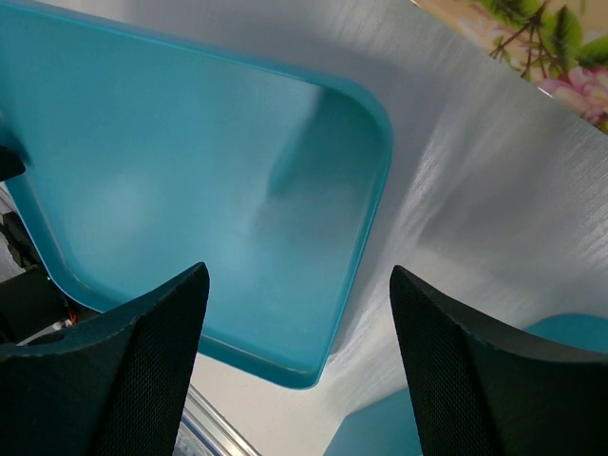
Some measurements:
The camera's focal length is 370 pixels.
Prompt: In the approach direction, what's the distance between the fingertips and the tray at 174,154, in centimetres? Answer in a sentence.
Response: The along-axis distance from the fingertips to the tray at 174,154 works out to 5.2 centimetres.

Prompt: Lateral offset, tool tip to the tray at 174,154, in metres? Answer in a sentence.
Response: The left/right displacement of the tray at 174,154 relative to the tool tip is 0.057 metres left.

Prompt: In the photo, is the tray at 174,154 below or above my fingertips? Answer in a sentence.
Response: In the photo, the tray at 174,154 is above the fingertips.

